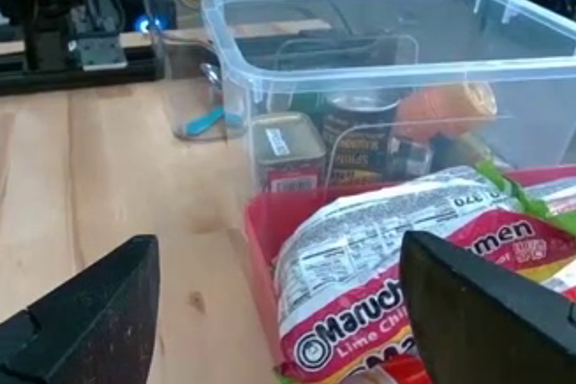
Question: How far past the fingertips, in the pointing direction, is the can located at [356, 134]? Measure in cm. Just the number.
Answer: 25.0

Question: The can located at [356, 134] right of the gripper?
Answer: yep

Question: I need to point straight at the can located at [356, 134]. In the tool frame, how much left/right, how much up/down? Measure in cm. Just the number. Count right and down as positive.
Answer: 6.2, 5.0

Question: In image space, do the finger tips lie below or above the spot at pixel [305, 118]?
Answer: below

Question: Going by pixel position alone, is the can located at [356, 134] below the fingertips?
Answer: nope

